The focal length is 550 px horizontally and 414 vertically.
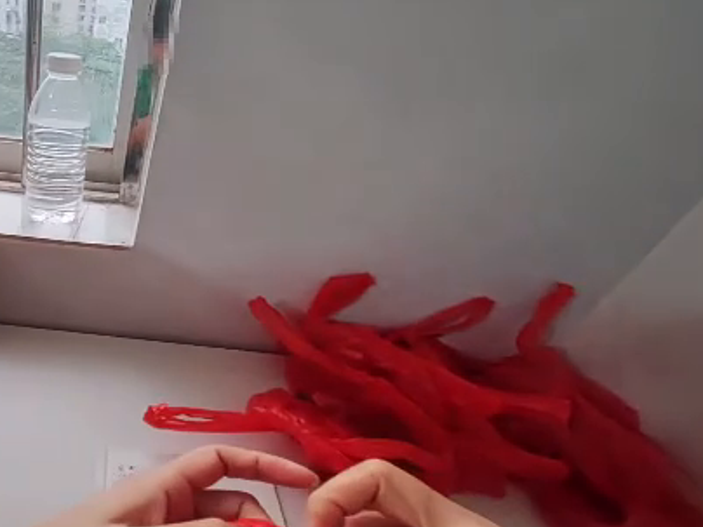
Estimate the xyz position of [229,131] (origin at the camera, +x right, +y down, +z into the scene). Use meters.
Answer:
(-0.127, -0.195, 0.617)

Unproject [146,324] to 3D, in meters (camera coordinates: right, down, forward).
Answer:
(-0.221, 0.093, 0.601)

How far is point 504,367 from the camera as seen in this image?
73.0 cm

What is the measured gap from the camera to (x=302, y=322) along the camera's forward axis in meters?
0.651

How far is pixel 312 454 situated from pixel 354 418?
0.125m

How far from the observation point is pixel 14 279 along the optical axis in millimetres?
526

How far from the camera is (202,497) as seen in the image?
0.240 meters

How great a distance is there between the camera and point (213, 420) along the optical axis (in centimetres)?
48.3

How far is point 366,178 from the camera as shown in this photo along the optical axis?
0.680 meters

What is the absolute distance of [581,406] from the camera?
25.25 inches

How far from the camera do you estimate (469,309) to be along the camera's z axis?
713 mm

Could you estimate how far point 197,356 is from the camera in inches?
24.19

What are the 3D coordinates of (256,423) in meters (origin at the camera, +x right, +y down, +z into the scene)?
(-0.077, 0.188, 0.490)

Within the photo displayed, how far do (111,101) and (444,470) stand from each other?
663 millimetres
